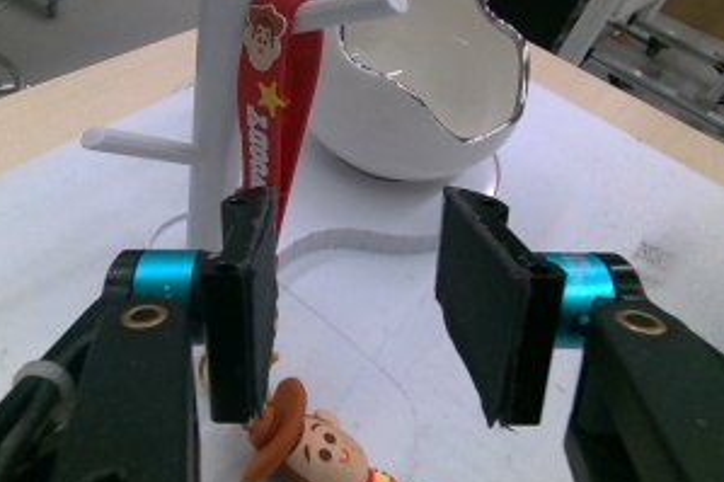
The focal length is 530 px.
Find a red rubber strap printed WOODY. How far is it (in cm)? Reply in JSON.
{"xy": [279, 56], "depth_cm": 14.4}
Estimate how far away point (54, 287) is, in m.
0.232
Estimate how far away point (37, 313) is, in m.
0.222
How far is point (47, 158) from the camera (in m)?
0.282
